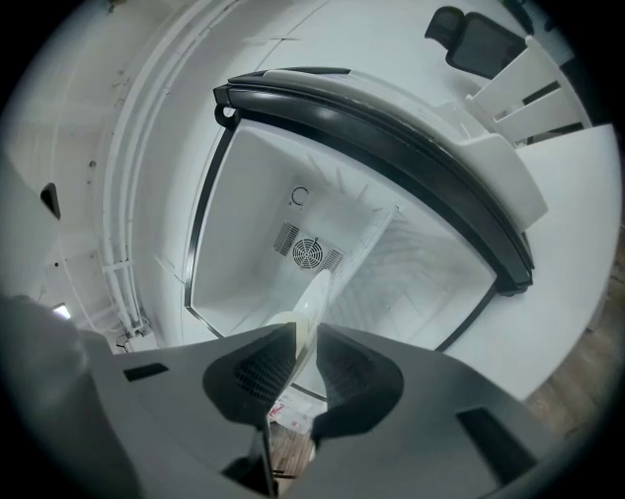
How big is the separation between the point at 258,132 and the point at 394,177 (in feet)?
0.579

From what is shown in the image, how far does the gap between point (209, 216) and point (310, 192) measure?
0.778 feet

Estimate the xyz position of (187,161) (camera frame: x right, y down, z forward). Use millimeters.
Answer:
(-1053, -749, 911)

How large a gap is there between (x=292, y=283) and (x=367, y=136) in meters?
0.388

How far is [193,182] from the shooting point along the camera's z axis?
943mm

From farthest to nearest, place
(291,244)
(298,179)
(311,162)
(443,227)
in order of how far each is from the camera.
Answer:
(291,244) > (298,179) > (311,162) > (443,227)

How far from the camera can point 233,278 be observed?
0.367 meters

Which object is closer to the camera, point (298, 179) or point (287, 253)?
point (298, 179)

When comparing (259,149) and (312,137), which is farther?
(259,149)

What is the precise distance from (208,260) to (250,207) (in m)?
0.133

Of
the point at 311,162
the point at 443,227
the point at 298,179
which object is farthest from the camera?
the point at 298,179

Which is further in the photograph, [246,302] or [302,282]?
[302,282]

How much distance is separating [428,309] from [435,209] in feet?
0.625

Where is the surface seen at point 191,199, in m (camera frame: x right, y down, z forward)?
(-0.994, -0.411, 0.979)

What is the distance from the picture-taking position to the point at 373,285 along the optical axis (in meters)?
0.371

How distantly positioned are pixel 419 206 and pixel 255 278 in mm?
451

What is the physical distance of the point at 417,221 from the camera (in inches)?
6.69

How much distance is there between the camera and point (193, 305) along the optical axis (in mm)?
260

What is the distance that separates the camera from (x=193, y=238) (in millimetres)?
211

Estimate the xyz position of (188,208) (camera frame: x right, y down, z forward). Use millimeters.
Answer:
(-1041, -345, 1002)

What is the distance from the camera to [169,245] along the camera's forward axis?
3.762 feet

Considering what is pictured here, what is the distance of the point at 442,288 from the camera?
0.211 metres

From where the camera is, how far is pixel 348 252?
0.370 metres
